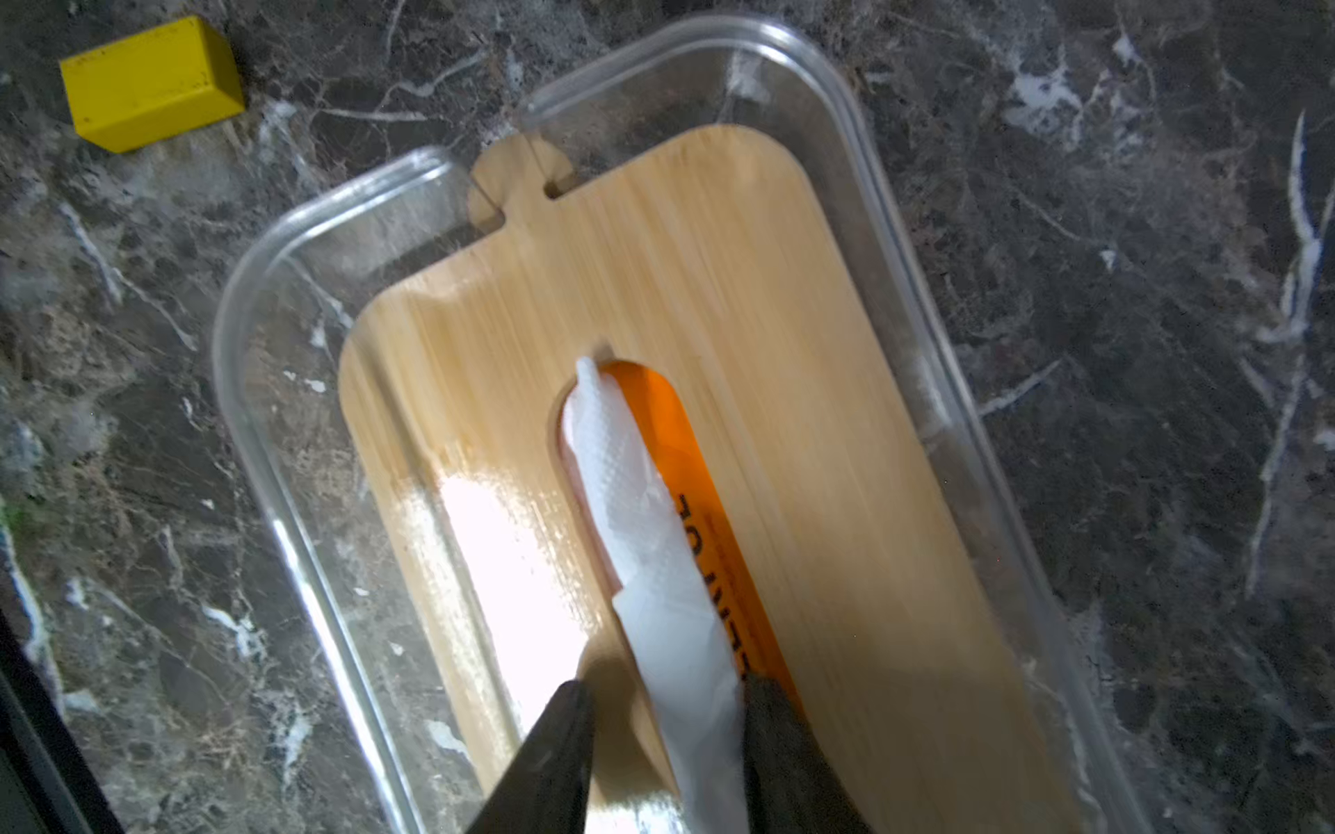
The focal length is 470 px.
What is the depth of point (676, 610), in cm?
8.8
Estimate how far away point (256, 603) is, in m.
0.191
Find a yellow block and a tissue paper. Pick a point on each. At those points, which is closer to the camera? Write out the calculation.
Yellow block: pixel (155, 85), depth ≈ 18.0 cm
Tissue paper: pixel (665, 606), depth ≈ 8.8 cm
Comparison: 8.8 < 18.0
Answer: tissue paper
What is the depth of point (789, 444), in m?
0.095
